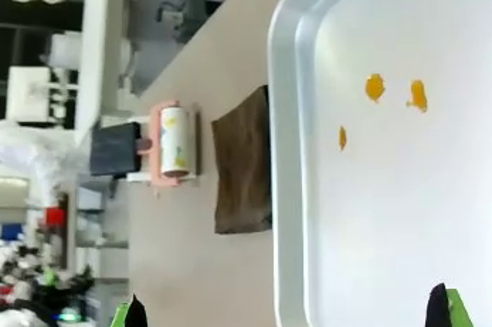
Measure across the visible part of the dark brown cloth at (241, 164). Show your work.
Real size ≈ 15.8 cm
Endpoints: (239, 104), (244, 232)
Size in pixels = √((244 − 239)² + (232 − 104)²) = 128 px
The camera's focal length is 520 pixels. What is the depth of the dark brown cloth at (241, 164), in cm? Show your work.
Distance = focal length × real size / size in pixels = 520 × 15.8 / 128 = 64.2 cm
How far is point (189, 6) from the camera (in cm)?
245.9
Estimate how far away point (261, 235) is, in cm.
57.8
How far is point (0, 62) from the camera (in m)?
5.958
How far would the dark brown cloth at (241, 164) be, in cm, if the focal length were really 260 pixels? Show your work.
Distance = focal length × real size / size in pixels = 260 × 15.8 / 128 = 32.1 cm
